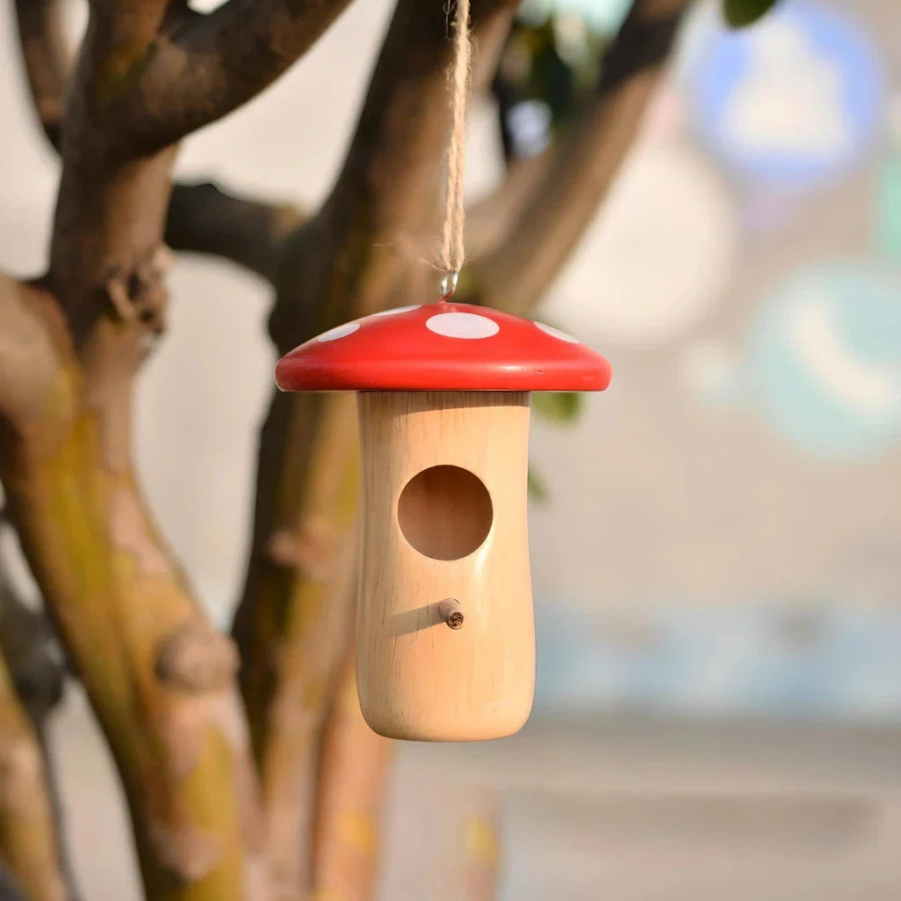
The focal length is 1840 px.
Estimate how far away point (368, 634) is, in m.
0.579
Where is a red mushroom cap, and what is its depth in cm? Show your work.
Location: (443, 353)
Opposite edges: (278, 362), (600, 355)
Size in pixels = sqrt((600 - 278)^2 + (362 - 355)^2) = 322 px
Physical size: about 9.2 cm
Distance from the camera = focal length * physical size / size in pixels = 1840 * 9.2 / 322 = 52.6 cm
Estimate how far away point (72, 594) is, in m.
0.728
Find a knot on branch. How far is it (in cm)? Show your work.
Location: (142, 291)
Opposite edges: (132, 322), (160, 245)
Size in pixels = sqrt((160 - 132)^2 + (322 - 245)^2) = 82 px
Physical size: about 3.1 cm
Distance from the camera = focal length * physical size / size in pixels = 1840 * 3.1 / 82 = 69.6 cm
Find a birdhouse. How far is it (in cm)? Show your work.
Location: (445, 508)
Opposite edges: (442, 302), (445, 738)
Size in pixels = sqrt((445 - 442)^2 + (738 - 302)^2) = 436 px
Physical size: about 13.4 cm
Distance from the camera = focal length * physical size / size in pixels = 1840 * 13.4 / 436 = 56.6 cm
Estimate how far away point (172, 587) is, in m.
0.746
